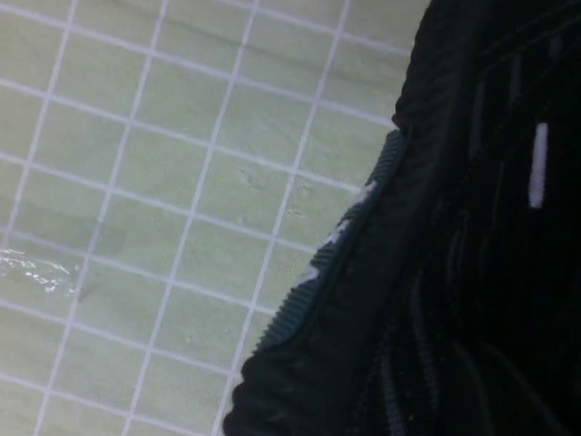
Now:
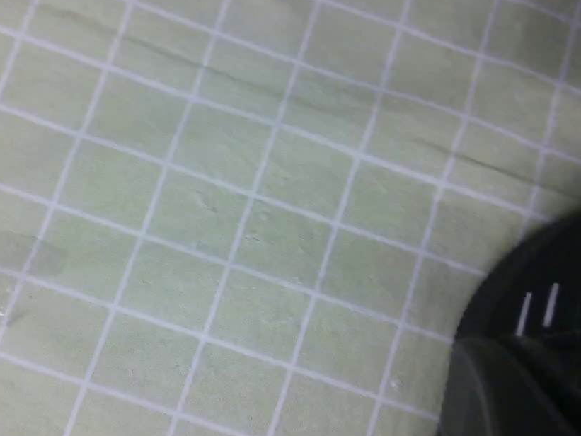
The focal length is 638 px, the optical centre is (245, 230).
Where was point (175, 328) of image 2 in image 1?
[226, 298]
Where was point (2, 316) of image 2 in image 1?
[73, 292]
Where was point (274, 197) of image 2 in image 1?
[315, 173]
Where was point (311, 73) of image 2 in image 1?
[349, 44]
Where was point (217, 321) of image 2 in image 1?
[264, 291]
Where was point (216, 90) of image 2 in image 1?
[255, 68]
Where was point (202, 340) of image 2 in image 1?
[250, 309]
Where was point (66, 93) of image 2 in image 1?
[114, 81]
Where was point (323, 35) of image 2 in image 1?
[361, 3]
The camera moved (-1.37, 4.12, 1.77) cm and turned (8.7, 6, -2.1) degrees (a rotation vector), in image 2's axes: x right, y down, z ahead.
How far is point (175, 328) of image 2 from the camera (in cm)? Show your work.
Same point in image 1: (226, 298)
Lens distortion: small
Without the rotation = (226, 298) rotated by (-8.7, -6, 2.1) degrees = (153, 397)
Parallax in y = 397 - 328 = 69 px
Pixels from centre = 397 - 230 = 167 px
Depth = (focal length * move down - pixels from centre * move ahead) / parallax = (638 * 4.12 - 167 * 1.77) / 69 = (2628.56 - 295.59) / 69 = 2332.97 / 69 = 33.8 cm
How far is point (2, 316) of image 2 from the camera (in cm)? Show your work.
Same point in image 1: (73, 292)
Lens distortion: small
Without the rotation = (73, 292) rotated by (-8.7, -6, 2.1) degrees = (-11, 388)
Parallax in y = 388 - 316 = 72 px
Pixels from centre = 388 - 230 = 158 px
Depth = (focal length * move down - pixels from centre * move ahead) / parallax = (638 * 4.12 - 158 * 1.77) / 72 = (2628.56 - 279.66) / 72 = 2348.9 / 72 = 32.6 cm
